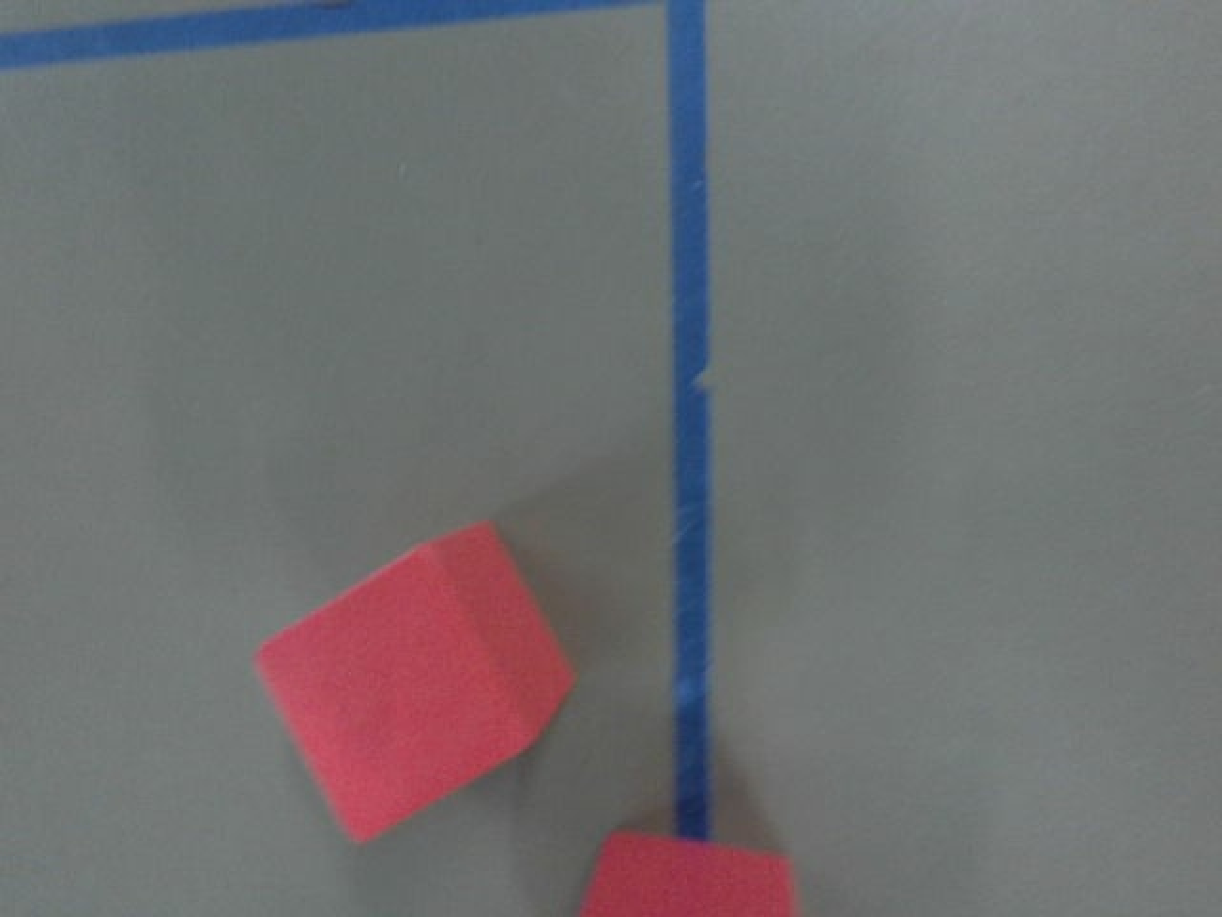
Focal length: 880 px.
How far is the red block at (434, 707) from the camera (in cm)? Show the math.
Actual size ≈ 5.0 cm
Edges: (362, 581), (474, 777)
Apparent size = √((474 − 362)² + (777 − 581)²) = 226 px
Depth = focal length × actual size ÷ apparent size = 880 × 5.0 ÷ 226 = 19.5 cm
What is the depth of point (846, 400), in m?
0.232
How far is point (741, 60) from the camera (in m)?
0.232
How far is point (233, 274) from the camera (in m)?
0.250
